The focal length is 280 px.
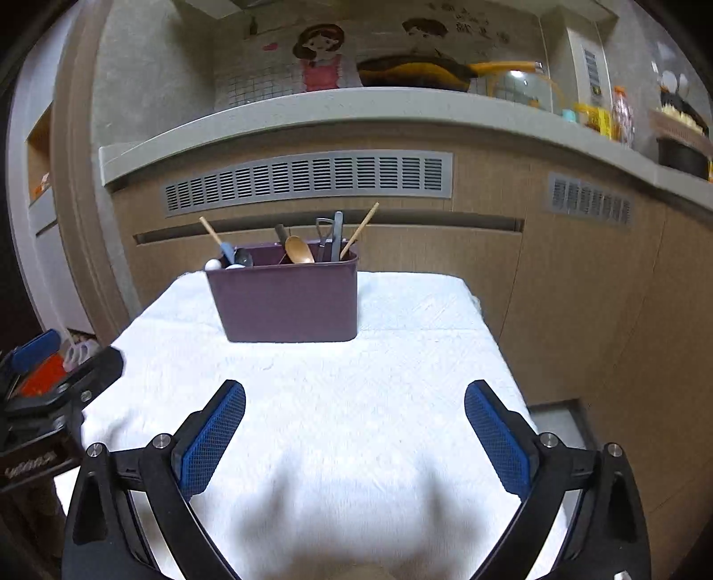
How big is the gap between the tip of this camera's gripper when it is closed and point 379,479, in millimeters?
118

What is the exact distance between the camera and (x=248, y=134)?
390 millimetres

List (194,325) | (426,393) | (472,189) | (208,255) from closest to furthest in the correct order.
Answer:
(426,393), (194,325), (472,189), (208,255)

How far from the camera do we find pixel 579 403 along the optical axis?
652 millimetres

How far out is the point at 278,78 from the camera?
2.491 ft

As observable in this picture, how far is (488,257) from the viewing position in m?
0.47

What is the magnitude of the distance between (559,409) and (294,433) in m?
0.95

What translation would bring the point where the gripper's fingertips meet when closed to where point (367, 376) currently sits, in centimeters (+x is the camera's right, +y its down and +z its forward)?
(1.3, 4.3, 15.8)

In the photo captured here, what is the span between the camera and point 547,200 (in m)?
0.40

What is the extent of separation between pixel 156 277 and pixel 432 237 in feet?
2.16

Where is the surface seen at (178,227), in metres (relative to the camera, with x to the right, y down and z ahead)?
(-0.396, -0.169, 0.510)

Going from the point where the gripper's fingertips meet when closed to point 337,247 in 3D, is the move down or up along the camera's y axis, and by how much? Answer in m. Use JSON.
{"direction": "up", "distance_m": 0.109}

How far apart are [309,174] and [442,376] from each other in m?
0.38

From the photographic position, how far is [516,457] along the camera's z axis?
6.2 centimetres

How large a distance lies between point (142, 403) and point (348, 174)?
0.46m

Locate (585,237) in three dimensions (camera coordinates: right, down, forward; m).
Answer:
(0.488, -0.139, 0.415)

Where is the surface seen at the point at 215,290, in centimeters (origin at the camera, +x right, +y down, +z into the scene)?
(-16.9, -1.5, 30.5)

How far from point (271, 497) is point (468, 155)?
525mm

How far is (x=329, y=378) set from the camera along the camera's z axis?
0.941 ft

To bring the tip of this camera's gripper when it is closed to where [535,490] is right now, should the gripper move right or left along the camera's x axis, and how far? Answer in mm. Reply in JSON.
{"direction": "right", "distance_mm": 44}

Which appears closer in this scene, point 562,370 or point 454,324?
point 454,324

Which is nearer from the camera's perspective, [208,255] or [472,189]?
[472,189]

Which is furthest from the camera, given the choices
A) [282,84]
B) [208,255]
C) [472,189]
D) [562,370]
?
[282,84]

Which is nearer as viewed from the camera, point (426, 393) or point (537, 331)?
point (426, 393)

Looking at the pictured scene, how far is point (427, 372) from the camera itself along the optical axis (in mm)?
286

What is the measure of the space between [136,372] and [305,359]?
24.6 centimetres

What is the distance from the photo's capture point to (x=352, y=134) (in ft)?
1.29
